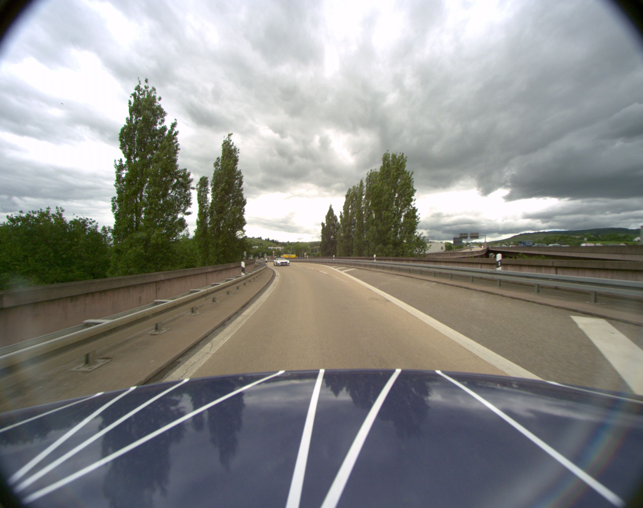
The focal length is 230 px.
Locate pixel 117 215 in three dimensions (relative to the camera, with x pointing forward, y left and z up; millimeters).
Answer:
(15635, 14184, 2861)

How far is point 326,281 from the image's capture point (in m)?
13.2

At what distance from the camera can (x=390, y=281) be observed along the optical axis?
12.3 meters

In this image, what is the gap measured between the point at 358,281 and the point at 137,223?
53.2 ft

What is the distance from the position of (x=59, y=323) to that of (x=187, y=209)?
53.2ft

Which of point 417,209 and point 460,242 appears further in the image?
point 460,242

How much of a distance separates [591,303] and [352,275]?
36.9 feet

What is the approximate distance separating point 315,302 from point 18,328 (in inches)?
243

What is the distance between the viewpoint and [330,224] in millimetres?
57944

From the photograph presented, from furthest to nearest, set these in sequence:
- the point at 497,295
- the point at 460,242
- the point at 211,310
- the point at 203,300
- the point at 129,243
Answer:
the point at 460,242 > the point at 129,243 > the point at 497,295 > the point at 211,310 > the point at 203,300

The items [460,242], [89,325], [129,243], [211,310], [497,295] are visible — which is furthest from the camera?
[460,242]

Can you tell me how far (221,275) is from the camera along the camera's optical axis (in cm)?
1050

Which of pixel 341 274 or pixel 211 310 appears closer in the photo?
pixel 211 310

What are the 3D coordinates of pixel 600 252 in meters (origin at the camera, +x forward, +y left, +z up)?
(27.11, -33.37, 0.47)

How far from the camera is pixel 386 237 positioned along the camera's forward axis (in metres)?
32.2

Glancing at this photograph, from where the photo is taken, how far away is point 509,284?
7.18 m

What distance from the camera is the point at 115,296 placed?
176 inches

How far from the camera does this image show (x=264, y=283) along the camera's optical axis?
12825 millimetres

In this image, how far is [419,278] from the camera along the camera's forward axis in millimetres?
12776

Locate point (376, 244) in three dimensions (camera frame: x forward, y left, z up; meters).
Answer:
(34.31, -8.15, 1.75)

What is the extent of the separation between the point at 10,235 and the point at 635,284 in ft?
140

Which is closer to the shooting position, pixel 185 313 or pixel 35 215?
pixel 185 313

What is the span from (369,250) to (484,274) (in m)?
29.4
